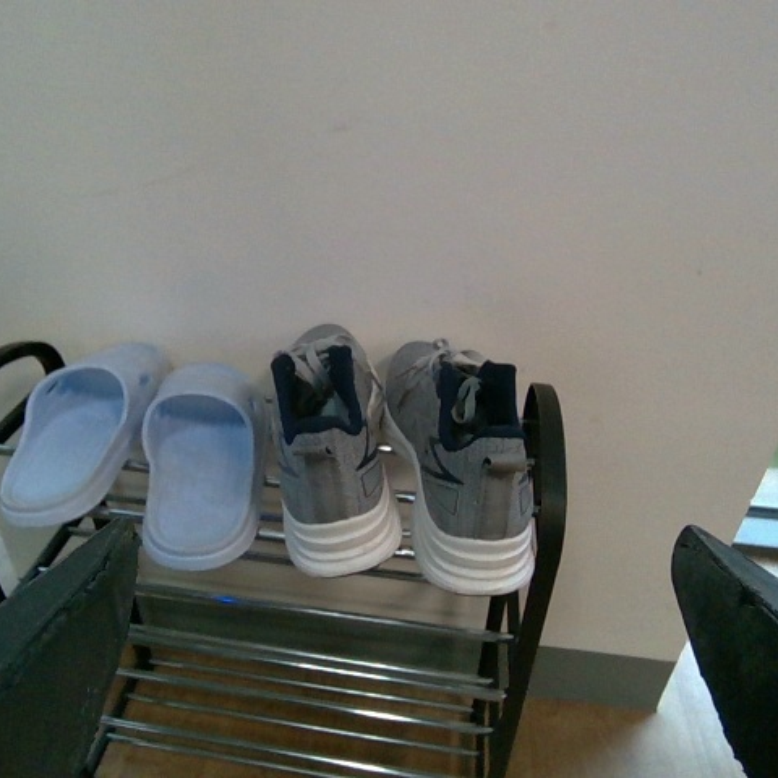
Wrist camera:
Right or left: which way to slide the gripper toward the sneaker at pixel 341,514?
Left.

What's the along-axis gap between the gripper tips and the sneaker at pixel 341,514?
Roughly 0.25 m.

